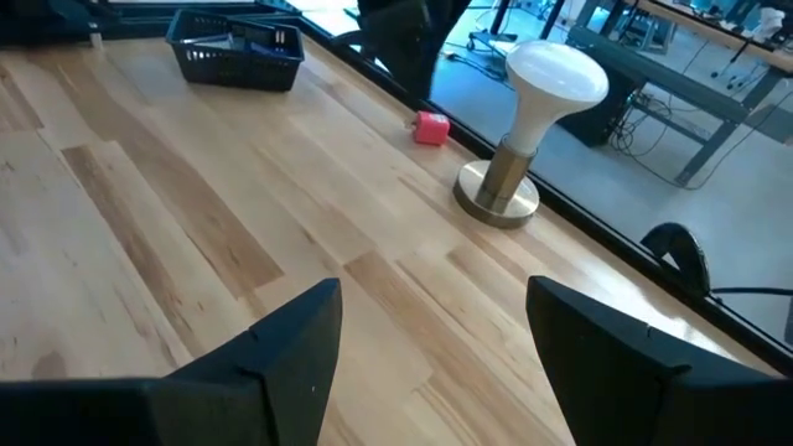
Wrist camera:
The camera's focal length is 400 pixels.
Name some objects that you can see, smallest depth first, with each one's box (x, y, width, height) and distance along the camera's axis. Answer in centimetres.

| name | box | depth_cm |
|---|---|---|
| white light bulb | [504, 41, 104, 115] | 33.7 |
| wooden workbench | [0, 41, 769, 405] | 33.7 |
| metal lamp base | [453, 161, 87, 68] | 44.5 |
| black plastic basket | [166, 10, 138, 82] | 49.6 |

